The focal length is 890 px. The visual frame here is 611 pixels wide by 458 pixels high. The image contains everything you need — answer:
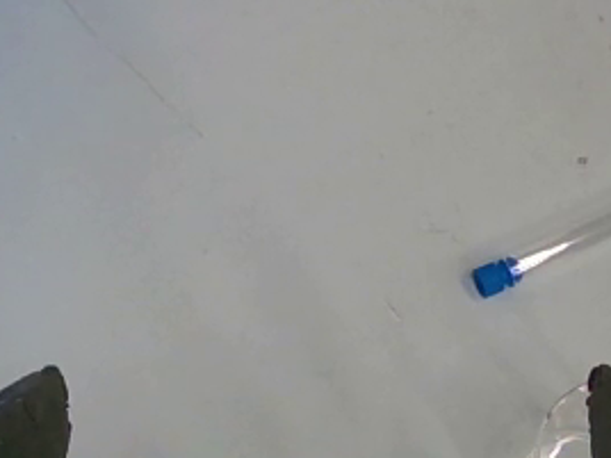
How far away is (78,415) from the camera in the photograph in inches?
13.60

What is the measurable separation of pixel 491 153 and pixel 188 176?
12.9cm

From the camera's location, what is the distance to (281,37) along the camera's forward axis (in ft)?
1.33

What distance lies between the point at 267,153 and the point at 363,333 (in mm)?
89

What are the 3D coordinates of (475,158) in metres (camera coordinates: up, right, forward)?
(0.030, 0.072, 0.378)

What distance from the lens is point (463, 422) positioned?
0.34 m

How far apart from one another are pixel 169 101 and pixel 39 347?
120mm

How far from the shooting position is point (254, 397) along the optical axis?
34.4cm

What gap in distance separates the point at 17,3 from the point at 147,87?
0.258 ft

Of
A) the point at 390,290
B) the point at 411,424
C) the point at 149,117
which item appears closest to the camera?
the point at 411,424

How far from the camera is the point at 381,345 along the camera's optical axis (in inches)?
13.75

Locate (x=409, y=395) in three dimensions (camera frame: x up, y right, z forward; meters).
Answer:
(-0.065, 0.040, 0.341)

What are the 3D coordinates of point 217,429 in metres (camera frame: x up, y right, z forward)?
(-0.078, -0.034, 0.340)

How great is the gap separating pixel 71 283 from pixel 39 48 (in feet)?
0.38

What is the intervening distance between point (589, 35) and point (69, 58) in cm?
23.2

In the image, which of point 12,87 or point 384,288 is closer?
point 384,288

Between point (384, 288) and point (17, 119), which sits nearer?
point (384, 288)

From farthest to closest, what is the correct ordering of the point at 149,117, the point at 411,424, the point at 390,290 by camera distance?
the point at 149,117, the point at 390,290, the point at 411,424

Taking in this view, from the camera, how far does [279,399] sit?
13.52 inches

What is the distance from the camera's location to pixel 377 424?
1.106 feet

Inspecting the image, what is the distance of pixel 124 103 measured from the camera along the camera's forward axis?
39.8 cm

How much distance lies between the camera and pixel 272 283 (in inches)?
14.24

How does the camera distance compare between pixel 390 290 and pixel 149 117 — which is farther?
pixel 149 117
